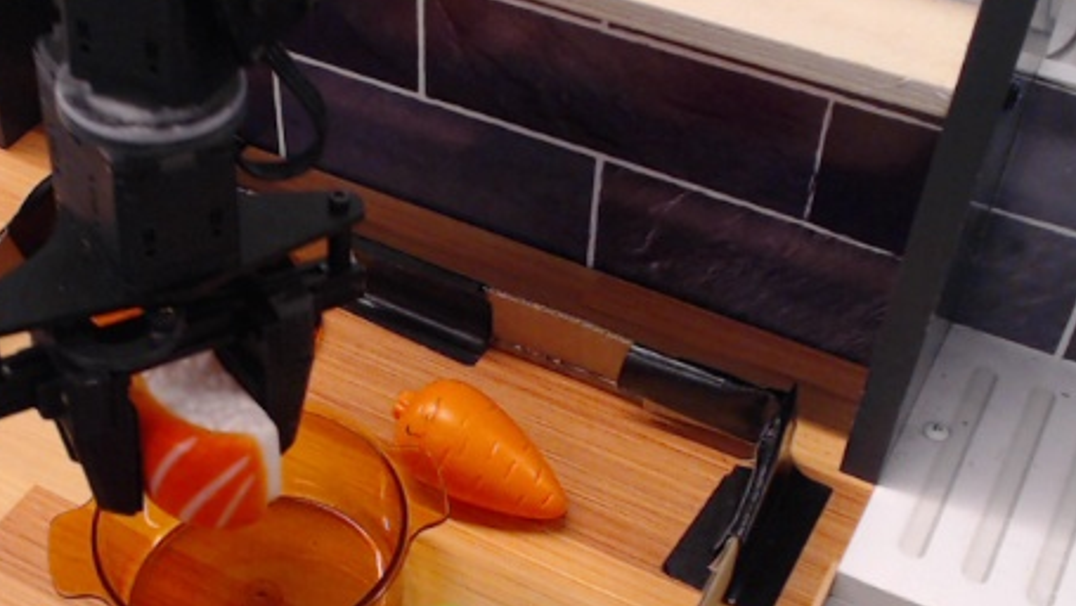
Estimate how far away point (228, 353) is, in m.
0.38
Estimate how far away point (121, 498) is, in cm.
35.4
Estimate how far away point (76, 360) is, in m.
0.33
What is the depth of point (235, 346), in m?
0.37
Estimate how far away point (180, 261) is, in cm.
32.1
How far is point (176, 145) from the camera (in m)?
0.29
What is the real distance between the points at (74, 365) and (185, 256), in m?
0.04
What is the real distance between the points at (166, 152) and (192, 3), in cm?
3.0
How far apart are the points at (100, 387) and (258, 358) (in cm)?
4.6
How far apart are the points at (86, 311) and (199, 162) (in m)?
0.04
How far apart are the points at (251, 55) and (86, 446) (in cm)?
10.2
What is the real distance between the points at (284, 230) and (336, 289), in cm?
2.7
